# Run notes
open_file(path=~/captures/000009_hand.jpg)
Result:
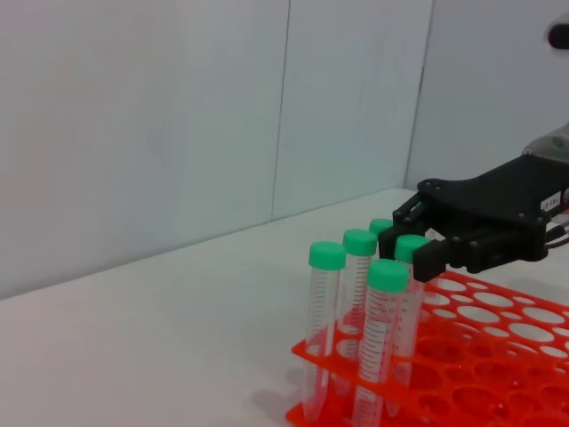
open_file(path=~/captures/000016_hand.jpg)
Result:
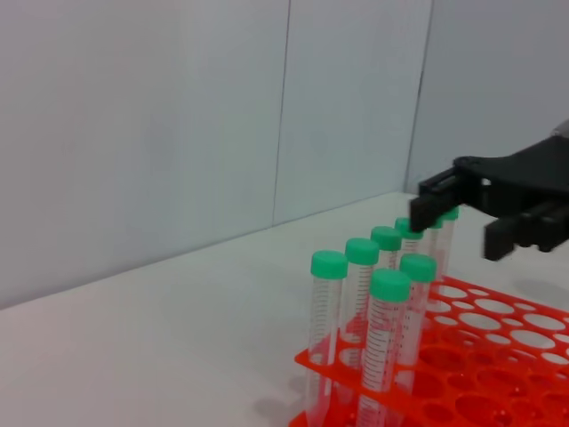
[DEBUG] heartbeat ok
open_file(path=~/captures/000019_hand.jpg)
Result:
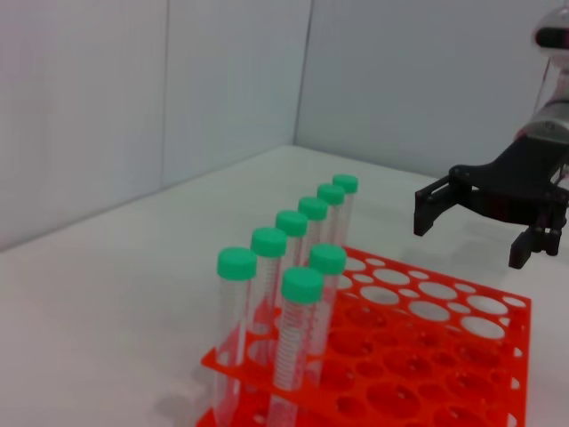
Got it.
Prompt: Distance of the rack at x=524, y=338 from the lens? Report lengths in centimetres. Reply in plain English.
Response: 36.3 cm, roughly.

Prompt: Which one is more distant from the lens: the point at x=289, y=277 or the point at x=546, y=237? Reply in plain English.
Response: The point at x=546, y=237 is further.

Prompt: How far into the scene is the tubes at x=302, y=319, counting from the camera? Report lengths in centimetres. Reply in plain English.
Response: It's 27.8 cm away.

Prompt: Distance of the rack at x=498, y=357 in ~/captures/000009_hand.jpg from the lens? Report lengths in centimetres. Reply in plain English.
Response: Maybe 33.8 cm.

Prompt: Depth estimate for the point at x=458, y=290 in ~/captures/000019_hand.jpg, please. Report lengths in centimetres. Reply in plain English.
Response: Depth: 42.0 cm.

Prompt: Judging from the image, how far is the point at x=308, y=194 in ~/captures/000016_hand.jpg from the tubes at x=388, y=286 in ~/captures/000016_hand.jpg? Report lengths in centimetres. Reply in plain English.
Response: About 50.6 cm, straight-line.

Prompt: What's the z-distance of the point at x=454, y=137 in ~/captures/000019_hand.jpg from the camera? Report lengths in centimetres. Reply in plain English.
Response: Looks like 88.8 cm.

